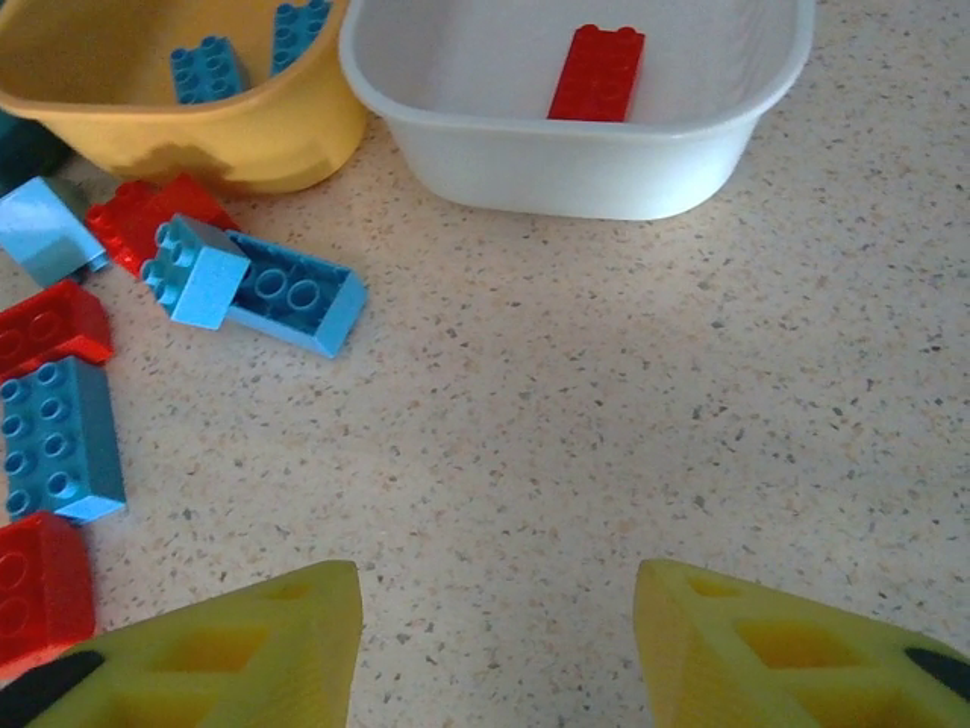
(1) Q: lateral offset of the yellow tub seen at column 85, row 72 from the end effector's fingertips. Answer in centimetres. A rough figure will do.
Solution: 20 left
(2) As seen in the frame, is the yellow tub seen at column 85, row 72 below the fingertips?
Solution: No.
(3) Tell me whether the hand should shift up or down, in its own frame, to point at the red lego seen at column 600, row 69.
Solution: up
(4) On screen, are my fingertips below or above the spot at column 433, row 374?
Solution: Below.
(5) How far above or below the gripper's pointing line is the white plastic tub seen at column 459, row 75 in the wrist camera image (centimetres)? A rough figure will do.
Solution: 7 up
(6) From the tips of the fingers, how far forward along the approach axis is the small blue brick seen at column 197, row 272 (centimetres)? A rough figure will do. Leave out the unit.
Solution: 14
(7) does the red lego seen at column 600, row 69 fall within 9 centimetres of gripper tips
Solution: No.
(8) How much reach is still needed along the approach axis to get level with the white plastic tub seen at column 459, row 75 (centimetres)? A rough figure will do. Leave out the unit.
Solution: 25
